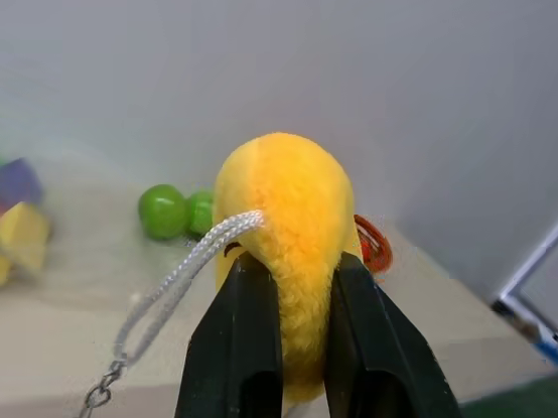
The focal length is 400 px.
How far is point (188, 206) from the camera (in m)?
0.586
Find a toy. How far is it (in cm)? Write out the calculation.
Location: (281, 175)
Endpoints: (282, 133), (295, 402)
Span in the image = √((295 - 282)² + (402 - 133)²) = 269 px
Real span ≈ 5.8 cm
Distance = focal length × real span / span in the image = 400 × 5.8 / 269 = 8.6 cm
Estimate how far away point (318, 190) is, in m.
0.081
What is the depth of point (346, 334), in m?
0.066
